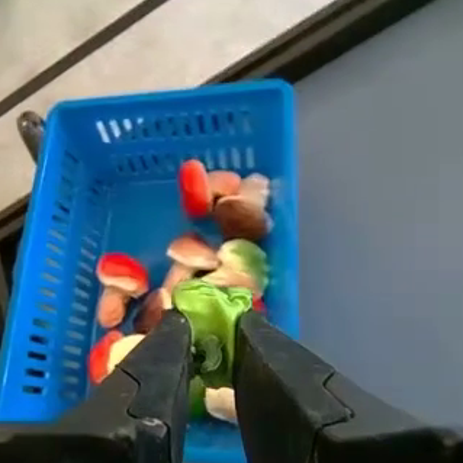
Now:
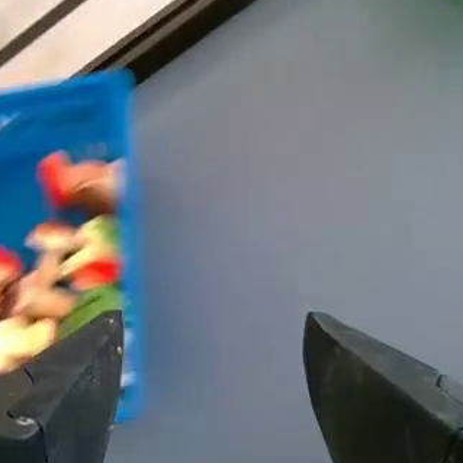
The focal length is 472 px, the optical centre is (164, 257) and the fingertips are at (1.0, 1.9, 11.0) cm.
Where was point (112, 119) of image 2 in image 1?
[278, 132]
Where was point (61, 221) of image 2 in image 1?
[195, 235]
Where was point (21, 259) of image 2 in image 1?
[149, 273]
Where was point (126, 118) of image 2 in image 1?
[291, 130]
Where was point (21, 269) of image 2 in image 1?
[149, 283]
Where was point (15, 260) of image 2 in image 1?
[144, 273]
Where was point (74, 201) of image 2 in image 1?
[214, 215]
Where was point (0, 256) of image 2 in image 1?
[130, 267]
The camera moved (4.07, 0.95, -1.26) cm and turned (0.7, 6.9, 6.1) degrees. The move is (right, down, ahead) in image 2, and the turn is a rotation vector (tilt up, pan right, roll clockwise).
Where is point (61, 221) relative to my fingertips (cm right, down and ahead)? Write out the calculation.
Match in image 1: (195, 235)
Lens distortion: small
With the camera's turn undone = (195, 235) rotated by (-0.7, -6.9, -6.1) degrees = (136, 241)
Parallax in x = 136 - 61 = 75 px
Pixels from centre = 136 - 164 = -28 px
Depth = (focal length * move right - pixels from centre * move ahead) / parallax = (472 * 4.07 - (-28) * (-1.26)) / 75 = (1921.04 - 35.28) / 75 = 1885.76 / 75 = 25.1 cm
Right of the camera = (x - centre x) * depth / focal length = (61 - 164) * 25.1 / 472 = -5.5 cm
Down from the camera = (y - centre y) * depth / focal length = (221 - 257) * 25.1 / 472 = -1.9 cm
From the fingertips = (right, down, depth) - fingertips = (-5.5, -1.9, 25.1) - (1.0, 1.9, 11.0) = (-6.5, -3.8, 14.1) cm
Is that point where the fingertips would close? no
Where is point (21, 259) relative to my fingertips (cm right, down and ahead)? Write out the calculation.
Match in image 1: (149, 273)
Lens distortion: small
With the camera's turn undone = (149, 273) rotated by (-0.7, -6.9, -6.1) degrees = (94, 284)
Parallax in x = 94 - 21 = 73 px
Pixels from centre = 94 - 164 = -70 px
Depth = (focal length * move right - pixels from centre * move ahead) / parallax = (472 * 4.07 - (-70) * (-1.26)) / 73 = (1921.04 - 88.2) / 73 = 1832.84 / 73 = 25.1 cm
Right of the camera = (x - centre x) * depth / focal length = (21 - 164) * 25.1 / 472 = -7.6 cm
Down from the camera = (y - centre y) * depth / focal length = (259 - 257) * 25.1 / 472 = 0.1 cm
From the fingertips = (right, down, depth) - fingertips = (-7.6, 0.1, 25.1) - (1.0, 1.9, 11.0) = (-8.6, -1.8, 14.1) cm
Is that point where the fingertips would close? no
